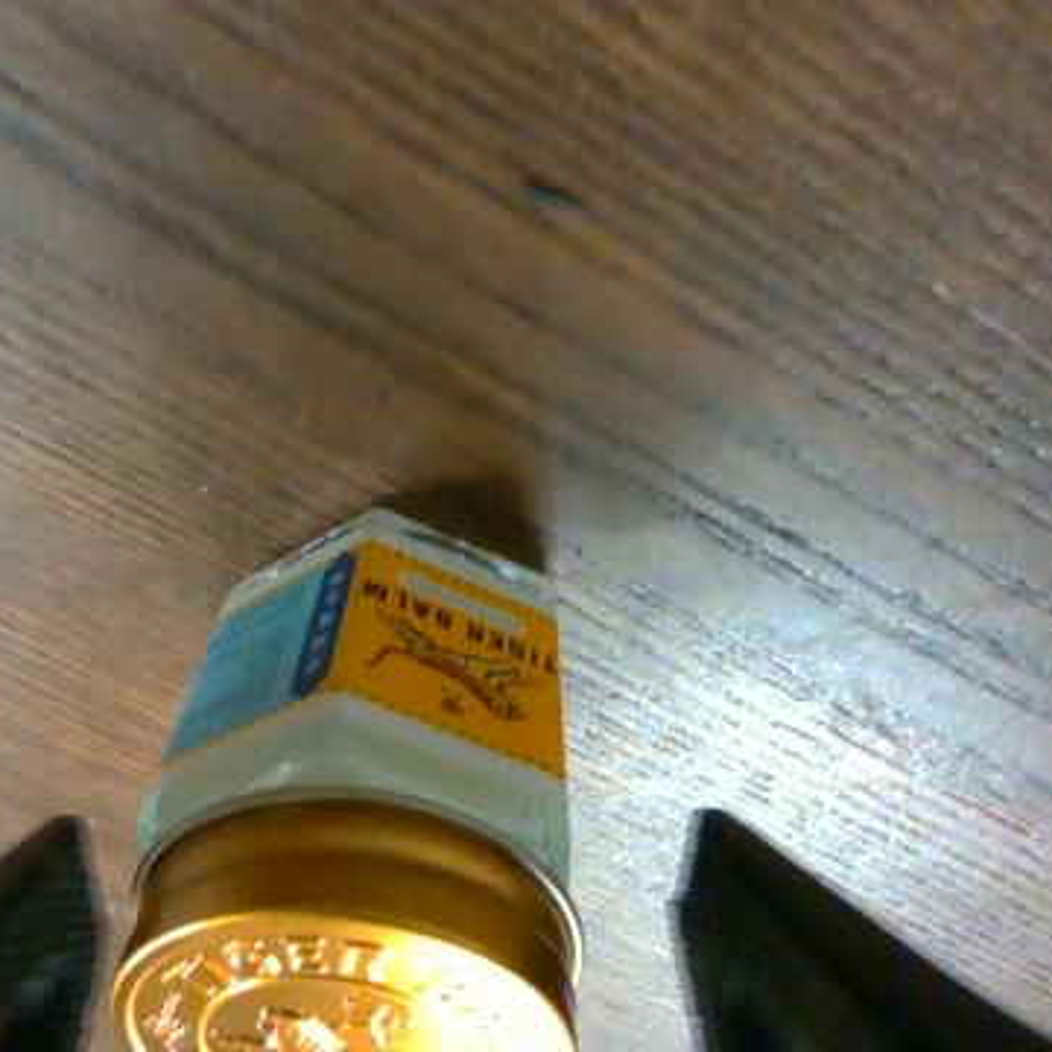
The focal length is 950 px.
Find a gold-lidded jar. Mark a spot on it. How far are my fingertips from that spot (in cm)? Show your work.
Where the fingertips would meet: at (387, 864), depth ≈ 9.5 cm
Gold-lidded jar: at (352, 930), depth ≈ 6.7 cm
Ahead = object depth - fingertip depth = 6.7 - 9.5 = -2.8 cm
Right of the fingertips ≈ -0.2 cm
Down from the fingertips ≈ -0.5 cm
Distance = √(ahead² + right² + down²) = √((-2.8)² + (-0.2)² + (-0.5)²) = 2.9 cm
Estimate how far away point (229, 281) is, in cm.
9.5
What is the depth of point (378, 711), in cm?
8.3
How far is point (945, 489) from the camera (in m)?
0.099
